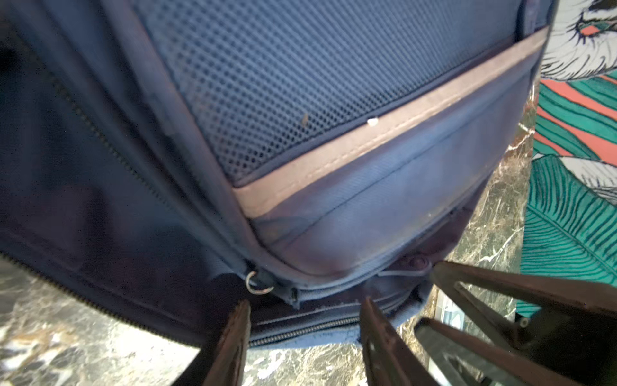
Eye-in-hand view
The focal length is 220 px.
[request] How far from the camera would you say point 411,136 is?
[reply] 3.4 in
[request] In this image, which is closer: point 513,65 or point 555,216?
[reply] point 513,65
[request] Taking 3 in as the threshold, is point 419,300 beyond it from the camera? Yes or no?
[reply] yes
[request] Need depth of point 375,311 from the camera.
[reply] 3.2 in
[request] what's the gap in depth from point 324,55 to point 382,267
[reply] 2.5 in
